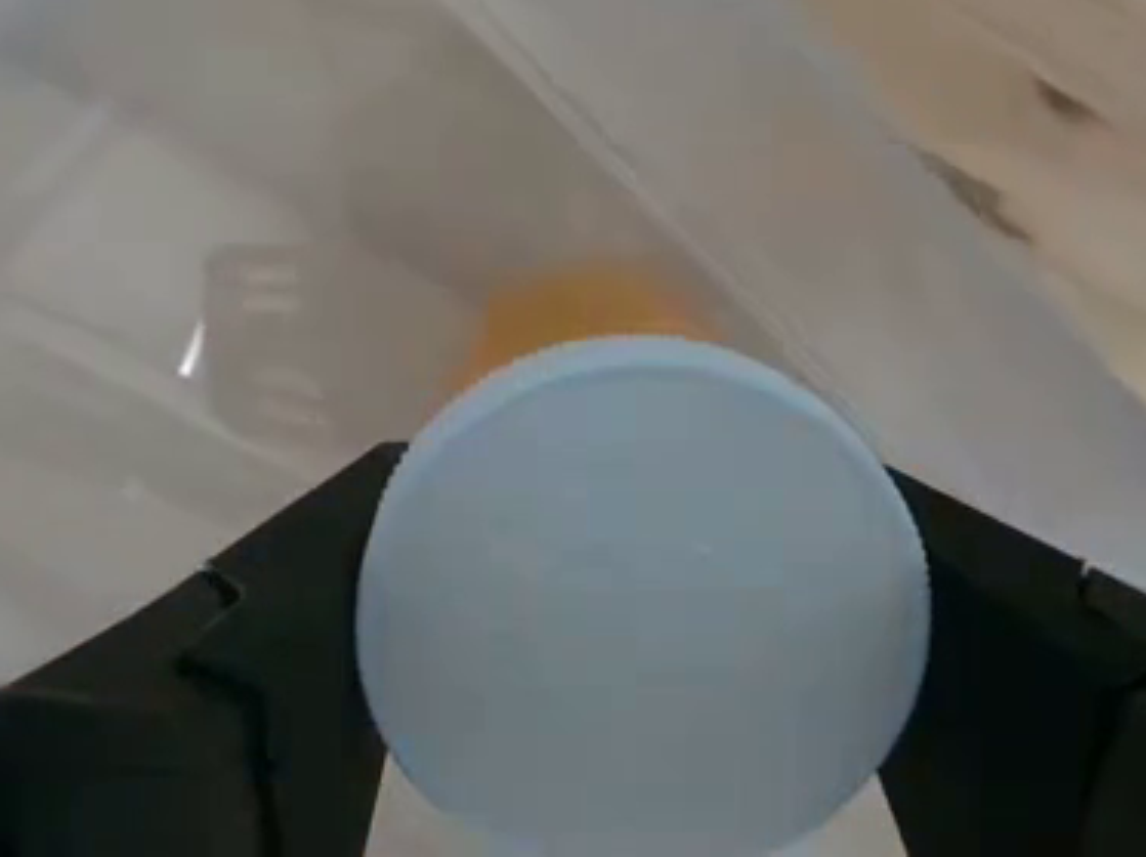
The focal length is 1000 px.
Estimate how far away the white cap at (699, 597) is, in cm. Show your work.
Actual span ≈ 4.4 cm
Endpoints: (361, 597), (926, 597)
Span in pixels = 926 - 361 = 565 px
Depth = focal length × actual span / span in pixels = 1000 × 4.4 / 565 = 7.8 cm
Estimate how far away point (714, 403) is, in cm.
7.3
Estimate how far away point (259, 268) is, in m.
0.152
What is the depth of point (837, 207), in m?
0.153
